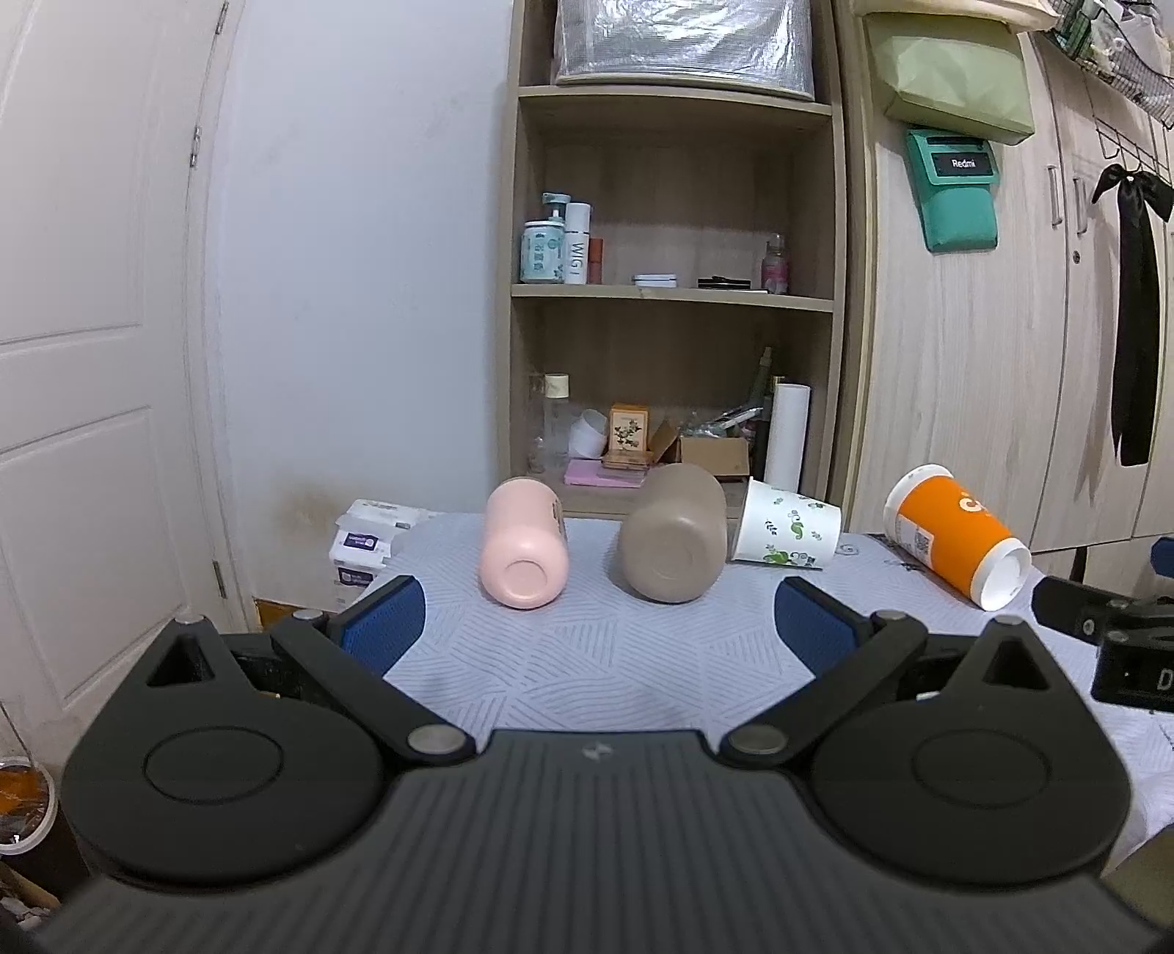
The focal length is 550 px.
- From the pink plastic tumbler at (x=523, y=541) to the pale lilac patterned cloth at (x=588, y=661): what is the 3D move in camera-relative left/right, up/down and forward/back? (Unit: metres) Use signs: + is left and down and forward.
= -0.041, 0.065, -0.040
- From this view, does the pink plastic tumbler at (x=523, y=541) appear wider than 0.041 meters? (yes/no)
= Yes.
